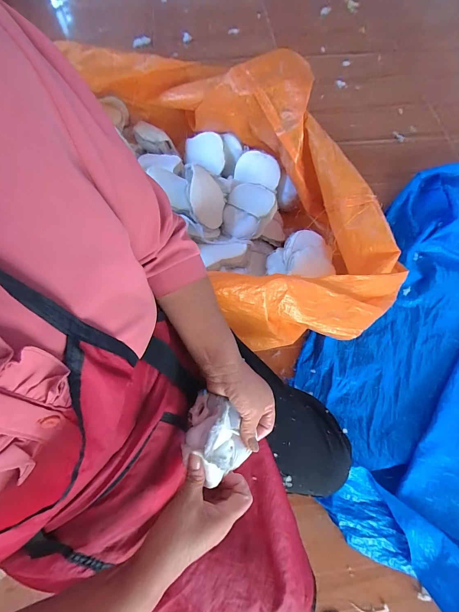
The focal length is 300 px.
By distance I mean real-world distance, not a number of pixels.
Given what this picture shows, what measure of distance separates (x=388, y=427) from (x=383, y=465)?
0.108 m

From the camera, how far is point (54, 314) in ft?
0.654

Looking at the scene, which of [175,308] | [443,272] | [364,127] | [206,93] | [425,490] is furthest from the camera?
[364,127]

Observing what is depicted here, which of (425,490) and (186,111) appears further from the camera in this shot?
(186,111)

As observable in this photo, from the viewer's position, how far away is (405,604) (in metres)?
0.632

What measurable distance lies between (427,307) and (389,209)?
39.4 cm

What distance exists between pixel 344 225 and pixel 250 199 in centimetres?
27.5

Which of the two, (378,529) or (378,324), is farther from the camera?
(378,324)

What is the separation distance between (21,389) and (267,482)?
1.220 ft

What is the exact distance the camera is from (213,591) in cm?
39.0

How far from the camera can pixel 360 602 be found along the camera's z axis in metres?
0.633

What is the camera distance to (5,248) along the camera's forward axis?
17.5cm

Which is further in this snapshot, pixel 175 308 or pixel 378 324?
pixel 378 324

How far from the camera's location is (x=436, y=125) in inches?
48.92

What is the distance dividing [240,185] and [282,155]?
141 mm

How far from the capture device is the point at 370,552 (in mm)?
641

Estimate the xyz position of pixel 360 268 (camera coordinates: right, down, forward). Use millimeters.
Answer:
(336, -95, 781)

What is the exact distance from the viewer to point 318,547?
2.205 feet

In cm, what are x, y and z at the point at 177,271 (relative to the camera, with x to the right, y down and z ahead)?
(-6.8, -4.3, 38.9)

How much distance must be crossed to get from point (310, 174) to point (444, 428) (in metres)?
0.761

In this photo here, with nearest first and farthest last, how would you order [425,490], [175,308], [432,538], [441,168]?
[175,308] → [432,538] → [425,490] → [441,168]

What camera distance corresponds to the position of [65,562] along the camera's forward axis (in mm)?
342

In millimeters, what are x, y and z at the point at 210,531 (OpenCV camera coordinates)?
(-20, 240, 309)
